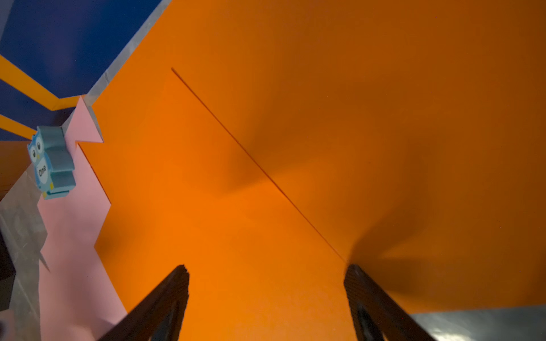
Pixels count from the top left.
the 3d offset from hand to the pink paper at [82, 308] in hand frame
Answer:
left: 24.6 centimetres, down: 18.3 centimetres and forward: 8.4 centimetres
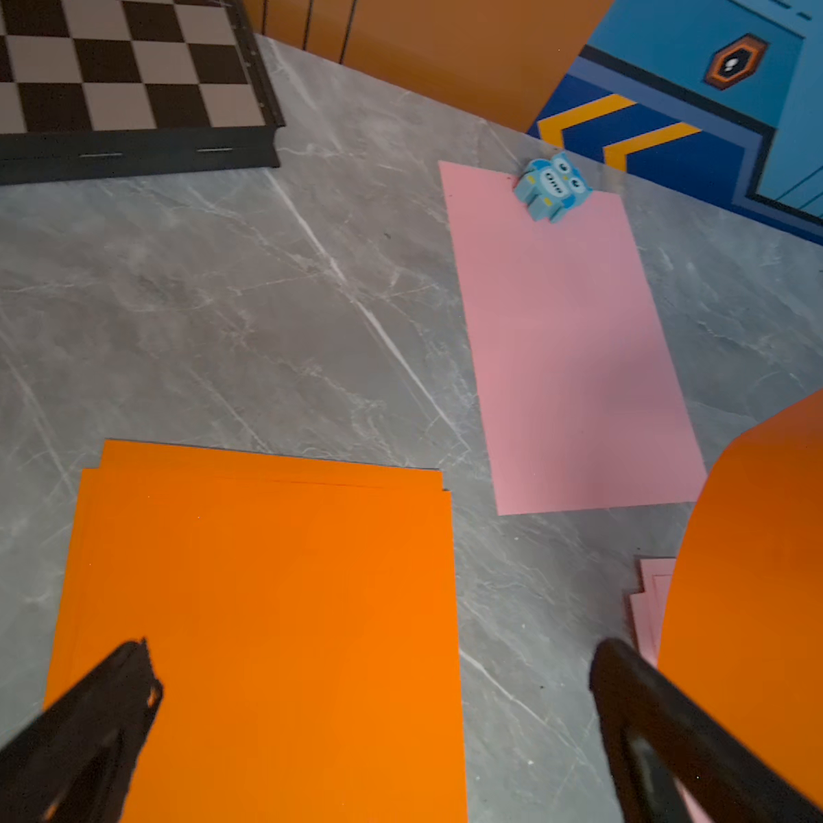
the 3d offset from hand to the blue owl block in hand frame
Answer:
right: 16.2 centimetres, up: 6.4 centimetres and forward: 40.0 centimetres
